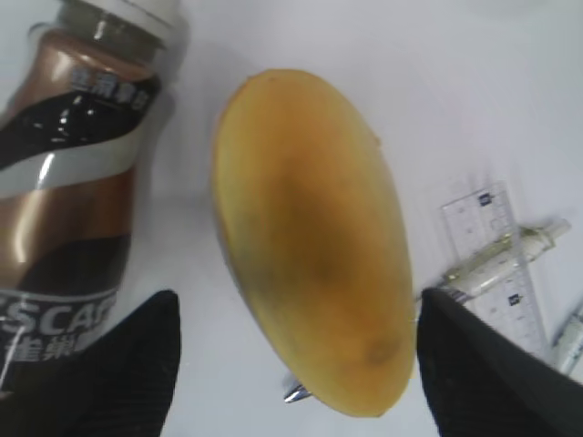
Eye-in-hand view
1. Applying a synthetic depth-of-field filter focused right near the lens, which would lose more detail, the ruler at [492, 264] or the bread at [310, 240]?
the ruler
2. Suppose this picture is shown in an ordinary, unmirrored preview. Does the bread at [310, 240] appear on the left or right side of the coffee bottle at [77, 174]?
right
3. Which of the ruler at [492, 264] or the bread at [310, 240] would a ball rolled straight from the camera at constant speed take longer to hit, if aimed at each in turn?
the ruler
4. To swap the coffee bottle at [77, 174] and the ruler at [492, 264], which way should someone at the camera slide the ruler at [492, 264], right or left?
left
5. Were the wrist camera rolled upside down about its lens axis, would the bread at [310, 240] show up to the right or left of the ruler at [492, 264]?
right
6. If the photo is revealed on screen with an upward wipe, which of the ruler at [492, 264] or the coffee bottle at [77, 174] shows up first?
the ruler
